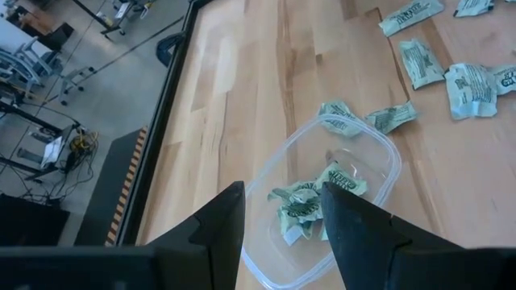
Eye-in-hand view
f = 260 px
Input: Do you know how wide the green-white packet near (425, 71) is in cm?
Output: 2.8
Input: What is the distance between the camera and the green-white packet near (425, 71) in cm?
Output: 24.9
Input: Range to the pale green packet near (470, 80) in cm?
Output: 21.9
